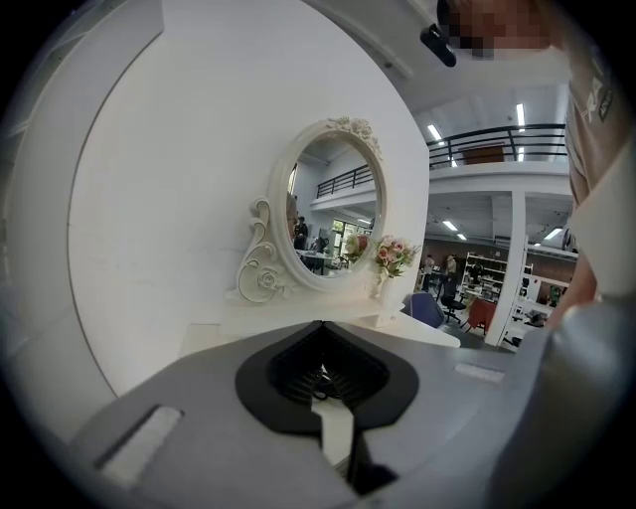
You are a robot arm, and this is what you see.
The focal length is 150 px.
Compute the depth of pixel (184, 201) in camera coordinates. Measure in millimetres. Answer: 313 mm
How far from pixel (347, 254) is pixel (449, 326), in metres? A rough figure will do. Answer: 3.63 m
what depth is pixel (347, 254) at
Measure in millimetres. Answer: 643 mm
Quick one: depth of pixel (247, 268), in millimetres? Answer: 404 mm
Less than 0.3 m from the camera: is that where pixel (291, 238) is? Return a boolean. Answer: False
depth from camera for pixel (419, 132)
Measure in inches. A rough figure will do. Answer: 35 in
